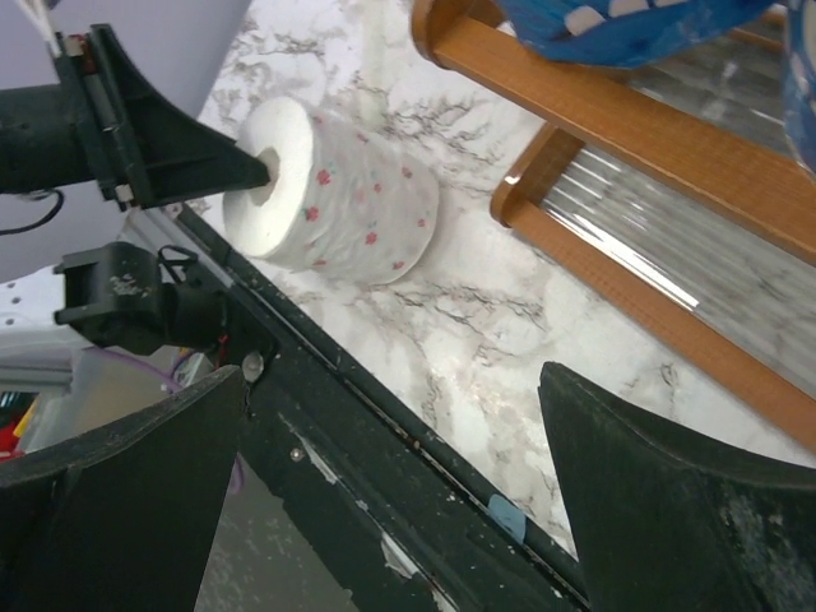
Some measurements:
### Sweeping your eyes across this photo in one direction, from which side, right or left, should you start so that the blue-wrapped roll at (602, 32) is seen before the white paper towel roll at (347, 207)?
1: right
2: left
1: right

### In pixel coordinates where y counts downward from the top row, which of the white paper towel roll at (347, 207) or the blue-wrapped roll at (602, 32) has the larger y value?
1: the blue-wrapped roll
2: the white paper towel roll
2: the white paper towel roll

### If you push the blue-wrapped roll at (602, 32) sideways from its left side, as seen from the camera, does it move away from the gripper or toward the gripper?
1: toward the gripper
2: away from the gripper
2: away from the gripper

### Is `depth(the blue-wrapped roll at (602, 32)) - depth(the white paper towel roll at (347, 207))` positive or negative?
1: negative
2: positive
1: negative

